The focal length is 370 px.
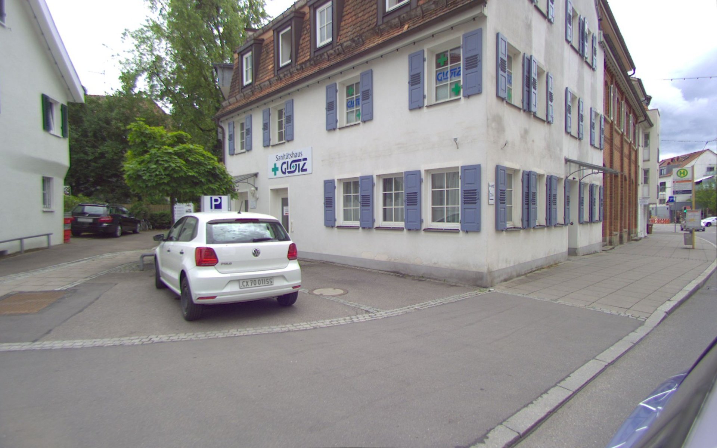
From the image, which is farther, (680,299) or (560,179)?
(560,179)

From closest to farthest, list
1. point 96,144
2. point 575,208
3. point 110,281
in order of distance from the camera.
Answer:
point 110,281 < point 575,208 < point 96,144

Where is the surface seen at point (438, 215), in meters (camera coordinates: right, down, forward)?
(2.04, -0.10, 8.84)

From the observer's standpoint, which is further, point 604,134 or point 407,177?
point 604,134

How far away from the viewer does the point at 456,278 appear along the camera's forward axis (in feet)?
26.4

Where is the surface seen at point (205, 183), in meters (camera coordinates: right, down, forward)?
(-3.75, -0.88, 9.38)

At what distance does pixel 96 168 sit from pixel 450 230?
25.2 metres

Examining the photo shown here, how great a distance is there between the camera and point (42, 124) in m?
12.1

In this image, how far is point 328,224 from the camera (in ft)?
35.9

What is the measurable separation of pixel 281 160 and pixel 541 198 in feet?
26.6

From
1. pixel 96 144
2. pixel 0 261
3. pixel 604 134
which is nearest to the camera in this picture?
pixel 0 261

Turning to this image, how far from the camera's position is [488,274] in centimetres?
754

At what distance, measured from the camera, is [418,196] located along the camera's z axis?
8578 mm

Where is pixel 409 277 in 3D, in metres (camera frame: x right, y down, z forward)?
(1.28, 1.26, 8.43)

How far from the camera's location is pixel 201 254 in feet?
16.1

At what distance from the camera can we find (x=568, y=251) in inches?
445

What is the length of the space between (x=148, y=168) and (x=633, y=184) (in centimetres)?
2833

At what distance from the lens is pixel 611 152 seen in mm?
16939

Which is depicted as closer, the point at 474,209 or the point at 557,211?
the point at 474,209

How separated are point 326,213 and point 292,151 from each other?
2.63 metres

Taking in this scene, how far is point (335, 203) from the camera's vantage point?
10.8 meters

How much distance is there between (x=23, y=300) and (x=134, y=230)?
1209cm

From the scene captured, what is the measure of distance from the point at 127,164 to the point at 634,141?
1044 inches
